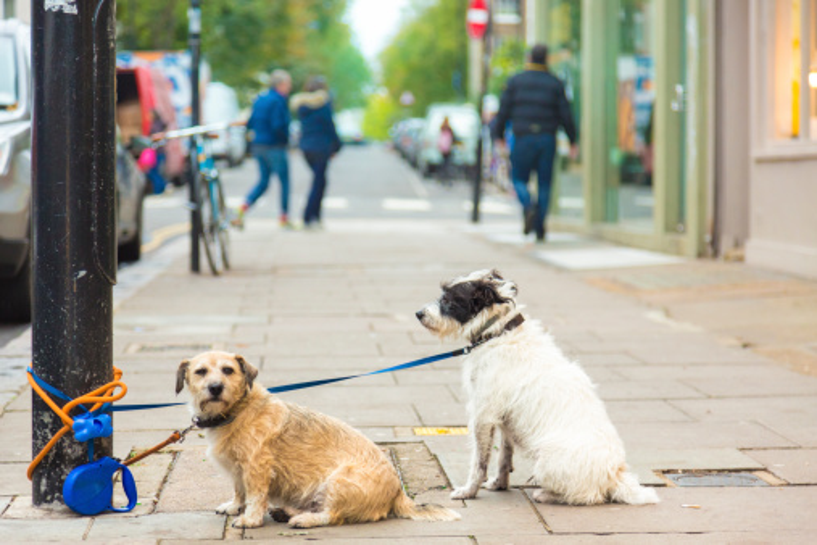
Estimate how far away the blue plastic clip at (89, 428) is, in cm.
424.2
